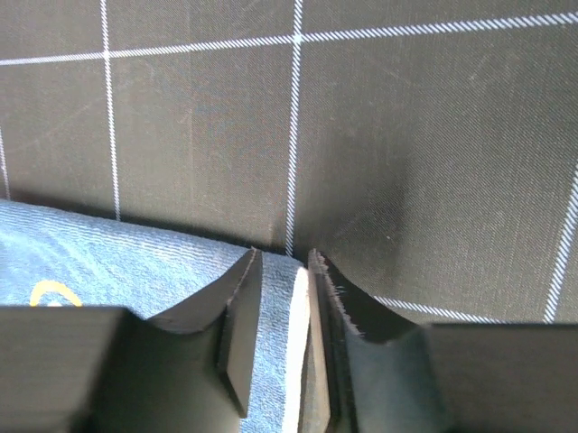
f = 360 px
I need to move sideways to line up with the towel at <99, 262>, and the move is 102 mm to the left.
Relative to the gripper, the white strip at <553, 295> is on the right.
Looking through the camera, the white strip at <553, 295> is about 127 mm away.
